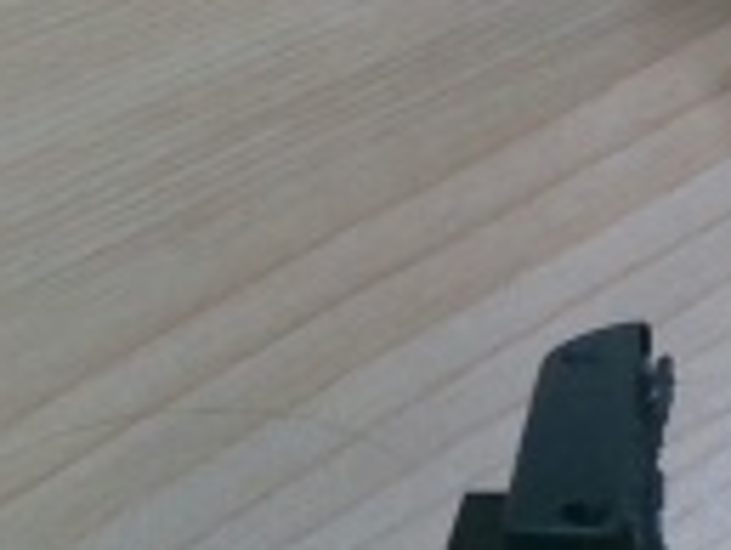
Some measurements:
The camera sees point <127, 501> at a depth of 0.180 m.
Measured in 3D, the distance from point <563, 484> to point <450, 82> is 0.135 m.
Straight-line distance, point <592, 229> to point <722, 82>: 0.035 m.
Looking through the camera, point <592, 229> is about 0.188 m away.
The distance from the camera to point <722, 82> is 0.197 m.
